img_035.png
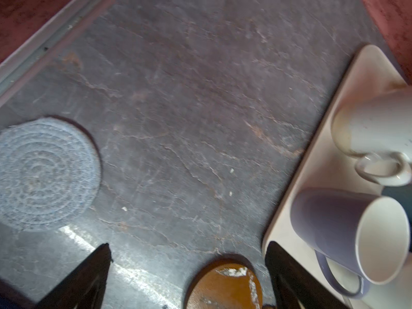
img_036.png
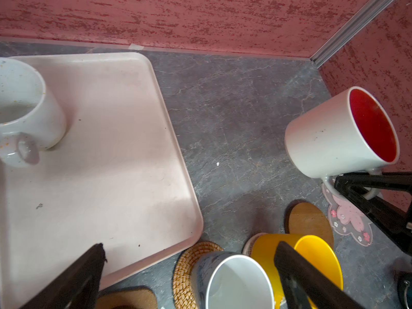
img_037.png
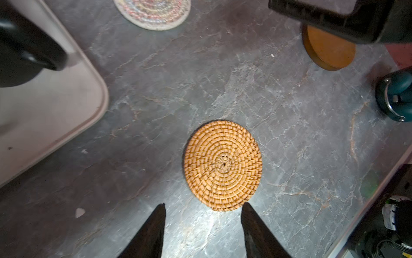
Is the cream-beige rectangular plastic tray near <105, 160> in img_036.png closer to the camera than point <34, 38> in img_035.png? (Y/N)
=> N.
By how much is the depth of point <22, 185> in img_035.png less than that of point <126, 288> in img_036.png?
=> 8.8 centimetres.
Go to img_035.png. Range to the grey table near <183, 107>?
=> 21.9 centimetres.
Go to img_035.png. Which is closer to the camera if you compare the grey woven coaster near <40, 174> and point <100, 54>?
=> The grey woven coaster near <40, 174>.
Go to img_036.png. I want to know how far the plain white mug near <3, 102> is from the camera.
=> 22.3 centimetres.
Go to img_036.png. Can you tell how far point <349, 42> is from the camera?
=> 59.0 centimetres.
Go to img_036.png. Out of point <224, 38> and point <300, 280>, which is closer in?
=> Point <300, 280>.
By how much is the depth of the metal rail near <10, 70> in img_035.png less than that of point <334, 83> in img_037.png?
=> 11.1 centimetres.
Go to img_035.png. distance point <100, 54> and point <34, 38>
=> 6.8 centimetres.
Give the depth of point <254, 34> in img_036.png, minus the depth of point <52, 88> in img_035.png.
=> 32.6 centimetres.
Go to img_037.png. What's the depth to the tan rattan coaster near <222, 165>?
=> 19.3 centimetres.
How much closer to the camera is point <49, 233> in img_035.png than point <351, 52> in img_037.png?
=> 10.9 centimetres.
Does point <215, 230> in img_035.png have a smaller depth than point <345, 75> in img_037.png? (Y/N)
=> Y.
